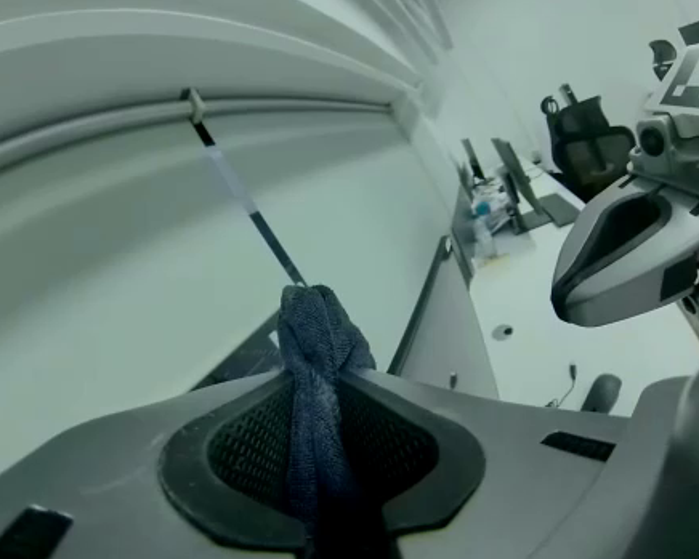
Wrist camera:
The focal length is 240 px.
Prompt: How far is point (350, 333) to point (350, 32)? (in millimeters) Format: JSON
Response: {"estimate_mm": 1414}

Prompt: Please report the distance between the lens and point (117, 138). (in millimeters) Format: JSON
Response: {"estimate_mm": 335}

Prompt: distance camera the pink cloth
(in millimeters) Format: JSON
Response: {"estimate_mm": null}

